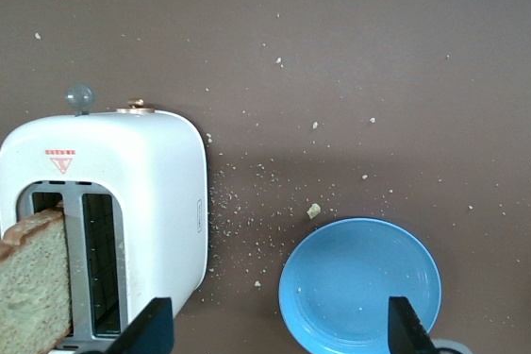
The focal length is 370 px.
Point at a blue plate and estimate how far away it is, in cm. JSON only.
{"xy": [357, 290], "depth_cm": 46.3}
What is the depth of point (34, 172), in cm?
28.6
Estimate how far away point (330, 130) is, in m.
0.437
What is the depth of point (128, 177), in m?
0.288
